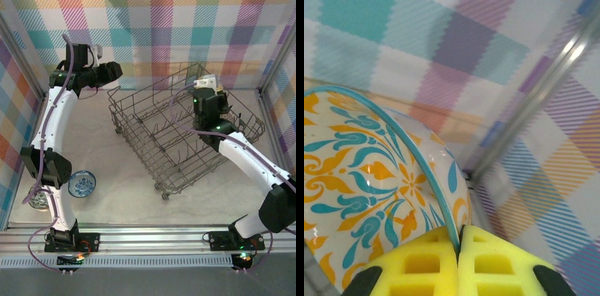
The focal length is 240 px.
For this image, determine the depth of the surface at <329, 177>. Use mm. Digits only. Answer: 150
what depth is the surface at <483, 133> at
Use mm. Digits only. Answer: 606
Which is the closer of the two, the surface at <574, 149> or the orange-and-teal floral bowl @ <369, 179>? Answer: orange-and-teal floral bowl @ <369, 179>
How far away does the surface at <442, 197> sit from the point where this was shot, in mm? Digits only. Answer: 77
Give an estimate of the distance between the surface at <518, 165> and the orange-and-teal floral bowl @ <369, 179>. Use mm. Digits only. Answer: 480
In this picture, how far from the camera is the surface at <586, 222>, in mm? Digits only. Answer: 434
